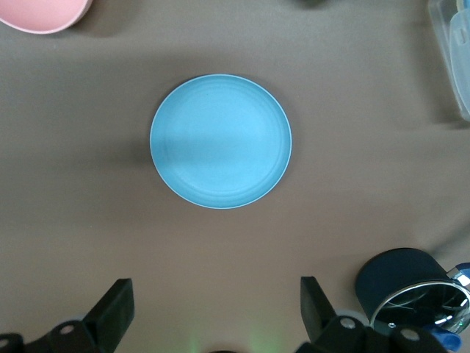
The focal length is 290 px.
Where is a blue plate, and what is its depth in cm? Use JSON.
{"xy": [221, 139], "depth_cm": 41.6}
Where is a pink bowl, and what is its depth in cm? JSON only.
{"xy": [33, 16], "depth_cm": 32.7}
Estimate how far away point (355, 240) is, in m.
0.50
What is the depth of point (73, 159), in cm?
42.6
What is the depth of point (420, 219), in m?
0.48
